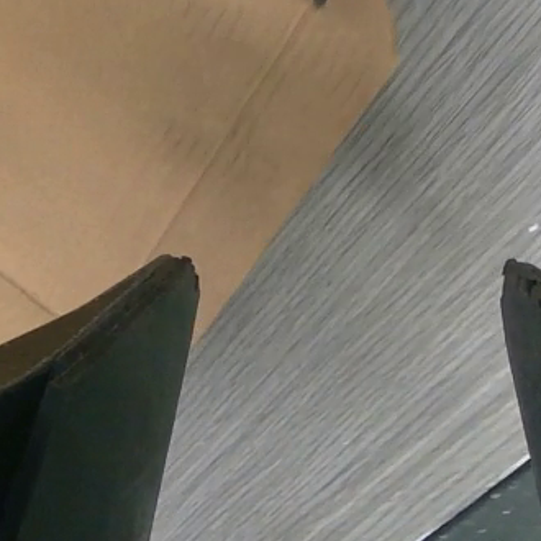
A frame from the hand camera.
Question: How much lateral travel brings the tool tip in line with the cardboard located at (x=77, y=95)? Reply in plain English.
Answer: Estimate: 7.4 cm to the left.

Question: How far forward must the end effector still travel before its fingertips draw level with the cardboard located at (x=77, y=95)? Reply in plain English.
Answer: Approx. 5.2 cm.

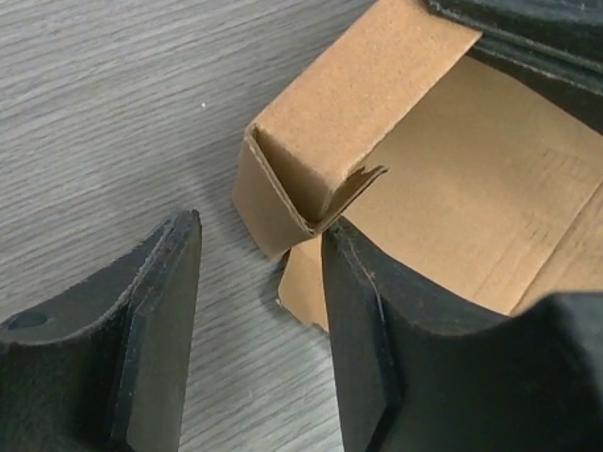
Question: How much lateral travel brings the tool tip in line with the cardboard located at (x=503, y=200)? Reply in plain English.
Answer: Estimate: 9.9 cm to the right.

Question: How far forward must the end effector still travel before its fingertips draw level with the cardboard? Reply in plain English.
Answer: Approx. 4.2 cm.

